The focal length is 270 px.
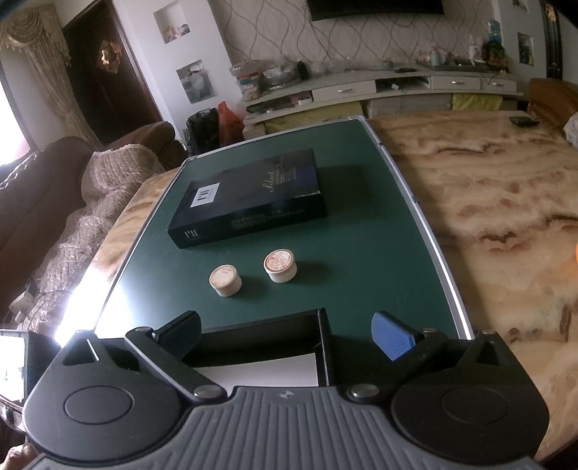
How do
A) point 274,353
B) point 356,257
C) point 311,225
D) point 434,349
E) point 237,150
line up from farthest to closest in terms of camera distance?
point 237,150 → point 311,225 → point 356,257 → point 274,353 → point 434,349

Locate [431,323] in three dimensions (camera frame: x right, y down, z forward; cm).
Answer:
(15.2, 7.9, 24.6)

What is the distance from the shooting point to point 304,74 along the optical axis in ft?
5.53

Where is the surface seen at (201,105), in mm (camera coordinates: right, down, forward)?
(-682, -1141, 1868)

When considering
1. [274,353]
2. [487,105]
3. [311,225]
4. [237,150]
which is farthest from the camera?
[487,105]

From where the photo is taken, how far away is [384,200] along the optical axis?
1.307ft

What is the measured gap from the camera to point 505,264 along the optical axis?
0.882 ft

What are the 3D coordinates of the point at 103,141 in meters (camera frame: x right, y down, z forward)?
(-1.727, -1.012, 1.968)

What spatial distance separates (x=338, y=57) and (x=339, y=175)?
1.76 meters

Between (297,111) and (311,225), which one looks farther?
(297,111)

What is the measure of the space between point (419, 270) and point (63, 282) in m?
1.03

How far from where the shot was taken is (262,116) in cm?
175.8

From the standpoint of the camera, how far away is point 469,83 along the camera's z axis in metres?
1.35

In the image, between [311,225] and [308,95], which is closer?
[311,225]

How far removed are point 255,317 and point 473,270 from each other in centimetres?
28.0

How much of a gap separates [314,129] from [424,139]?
0.958 ft

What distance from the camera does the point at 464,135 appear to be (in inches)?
20.07

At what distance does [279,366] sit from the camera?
0.855 feet

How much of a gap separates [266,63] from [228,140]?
26.30 inches

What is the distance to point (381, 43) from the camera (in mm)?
1507

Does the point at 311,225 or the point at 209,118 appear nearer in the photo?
the point at 311,225

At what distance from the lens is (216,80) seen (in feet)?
5.66

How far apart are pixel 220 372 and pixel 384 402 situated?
0.851 feet
